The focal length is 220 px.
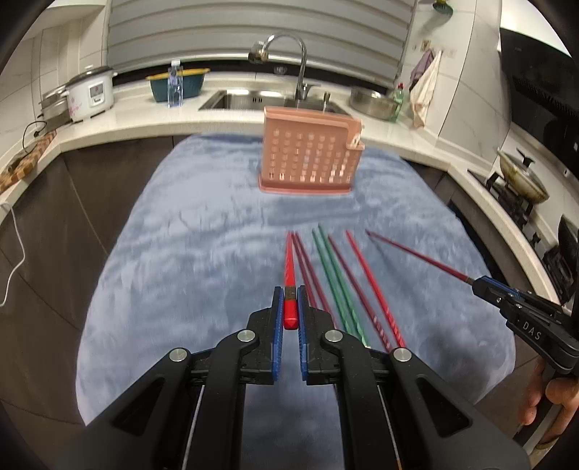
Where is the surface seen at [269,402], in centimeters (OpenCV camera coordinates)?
(-2.0, 16.3, 17.1)

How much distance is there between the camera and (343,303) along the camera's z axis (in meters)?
0.262

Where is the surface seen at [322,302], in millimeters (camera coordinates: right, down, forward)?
(39, 82, 259)

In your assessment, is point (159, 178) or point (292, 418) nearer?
point (292, 418)

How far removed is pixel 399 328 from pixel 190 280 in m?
0.270

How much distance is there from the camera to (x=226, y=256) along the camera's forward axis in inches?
11.21

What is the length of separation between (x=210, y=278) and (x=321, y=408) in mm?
196

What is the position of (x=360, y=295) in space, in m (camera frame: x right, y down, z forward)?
(0.092, 0.079, 0.271)

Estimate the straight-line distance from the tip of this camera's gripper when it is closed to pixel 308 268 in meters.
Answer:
0.163

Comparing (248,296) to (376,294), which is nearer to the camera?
(248,296)

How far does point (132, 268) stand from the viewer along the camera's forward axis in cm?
24.2

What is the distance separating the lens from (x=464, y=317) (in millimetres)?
257

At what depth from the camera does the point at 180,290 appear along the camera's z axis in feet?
0.771

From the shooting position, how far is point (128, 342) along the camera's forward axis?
17.5 centimetres

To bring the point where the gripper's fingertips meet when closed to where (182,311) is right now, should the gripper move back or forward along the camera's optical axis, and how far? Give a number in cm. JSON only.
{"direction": "forward", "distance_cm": 8.9}

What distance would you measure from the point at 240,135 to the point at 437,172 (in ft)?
2.508

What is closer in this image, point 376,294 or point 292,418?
point 292,418

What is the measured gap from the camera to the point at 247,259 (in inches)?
11.30

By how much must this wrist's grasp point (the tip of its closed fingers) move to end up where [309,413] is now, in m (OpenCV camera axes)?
(0.019, 0.141, 0.036)

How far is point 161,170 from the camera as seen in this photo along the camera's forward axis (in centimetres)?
43.0

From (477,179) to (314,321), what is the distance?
991 millimetres

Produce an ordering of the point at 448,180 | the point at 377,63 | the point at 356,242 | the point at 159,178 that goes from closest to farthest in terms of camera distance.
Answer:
the point at 356,242
the point at 159,178
the point at 448,180
the point at 377,63

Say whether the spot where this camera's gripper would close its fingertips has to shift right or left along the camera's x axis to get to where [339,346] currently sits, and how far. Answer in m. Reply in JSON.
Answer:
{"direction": "right", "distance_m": 0.017}

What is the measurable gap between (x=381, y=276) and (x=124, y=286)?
35.3 cm

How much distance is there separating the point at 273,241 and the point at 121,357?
0.255 metres

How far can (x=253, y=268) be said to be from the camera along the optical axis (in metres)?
0.279

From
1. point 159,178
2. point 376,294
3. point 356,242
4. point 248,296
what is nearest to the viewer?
point 248,296
